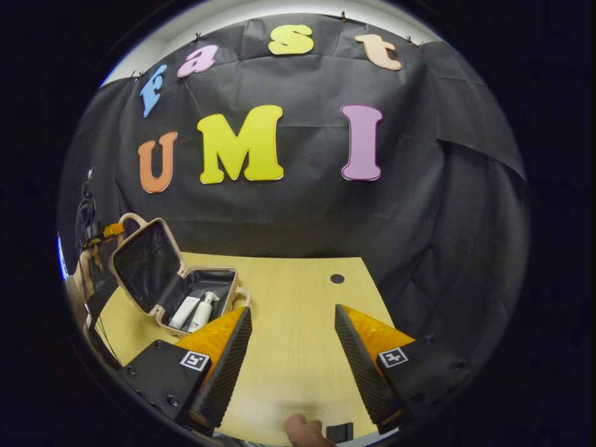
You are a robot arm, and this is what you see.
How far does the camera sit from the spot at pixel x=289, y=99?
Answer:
Approximately 57.4 cm.
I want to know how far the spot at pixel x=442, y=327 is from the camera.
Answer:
Approximately 64.8 cm.
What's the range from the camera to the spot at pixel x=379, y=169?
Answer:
Approximately 64.6 cm.
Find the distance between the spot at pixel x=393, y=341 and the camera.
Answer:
Approximately 8.2 cm.
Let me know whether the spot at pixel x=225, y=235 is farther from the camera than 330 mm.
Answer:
Yes.
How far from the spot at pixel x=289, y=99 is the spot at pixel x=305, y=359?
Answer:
Approximately 92.5 cm.
